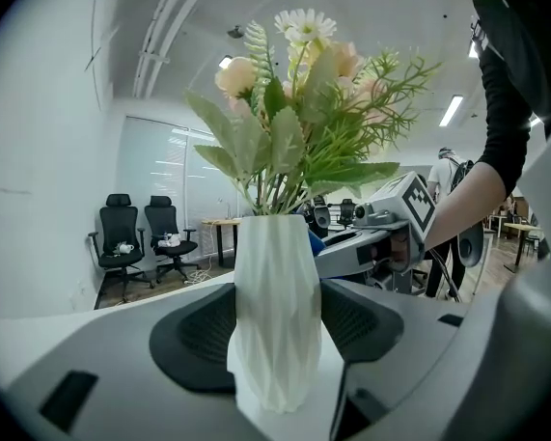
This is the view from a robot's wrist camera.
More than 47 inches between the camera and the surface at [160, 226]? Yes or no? Yes.
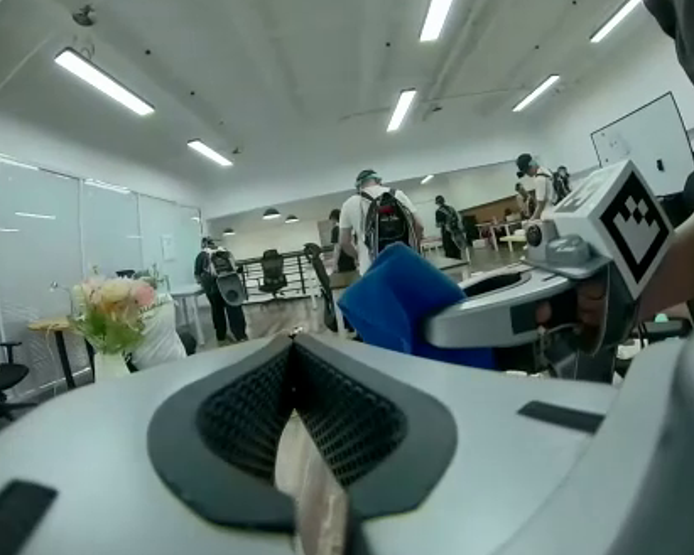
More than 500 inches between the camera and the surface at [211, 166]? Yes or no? No.
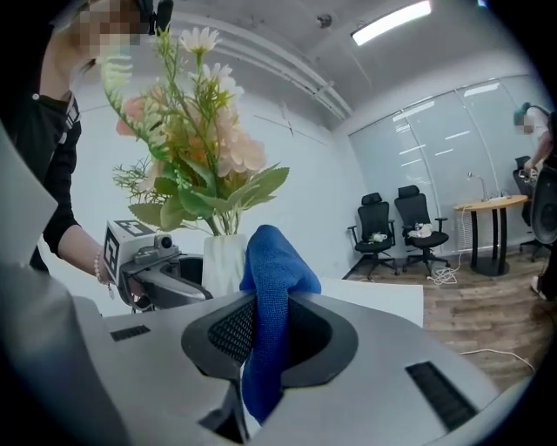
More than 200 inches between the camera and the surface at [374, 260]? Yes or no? No.
